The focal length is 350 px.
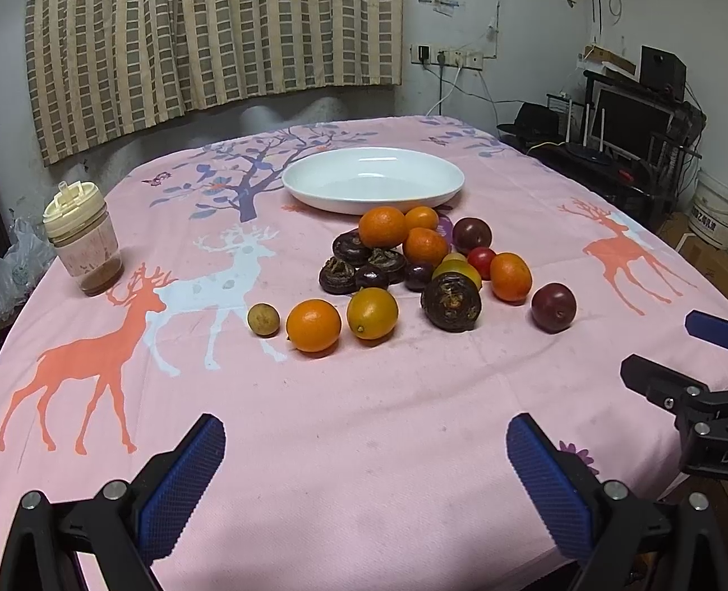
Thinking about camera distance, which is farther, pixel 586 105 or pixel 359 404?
pixel 586 105

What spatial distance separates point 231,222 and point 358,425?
1.109 ft

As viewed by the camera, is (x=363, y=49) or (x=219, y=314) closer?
(x=219, y=314)

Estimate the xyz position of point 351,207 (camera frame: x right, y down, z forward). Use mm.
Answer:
(-14, -100, 383)

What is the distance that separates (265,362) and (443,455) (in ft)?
0.46

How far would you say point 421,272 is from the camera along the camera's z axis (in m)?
0.29

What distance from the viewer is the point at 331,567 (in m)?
0.12

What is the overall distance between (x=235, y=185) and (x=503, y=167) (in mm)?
475

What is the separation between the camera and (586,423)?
17.5 centimetres

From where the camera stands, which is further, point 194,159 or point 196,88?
point 196,88

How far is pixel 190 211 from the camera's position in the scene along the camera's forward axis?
0.46 m

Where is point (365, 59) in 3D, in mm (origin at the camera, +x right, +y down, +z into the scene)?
(6, -857, 1039)

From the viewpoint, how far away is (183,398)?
214 mm

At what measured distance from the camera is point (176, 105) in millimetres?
865

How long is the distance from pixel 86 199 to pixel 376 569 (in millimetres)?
417

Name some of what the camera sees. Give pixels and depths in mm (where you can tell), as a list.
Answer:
- cream lid [76, 207]
- worktop [370, 458]: 173 mm

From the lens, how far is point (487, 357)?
237mm

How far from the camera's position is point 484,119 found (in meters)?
1.36
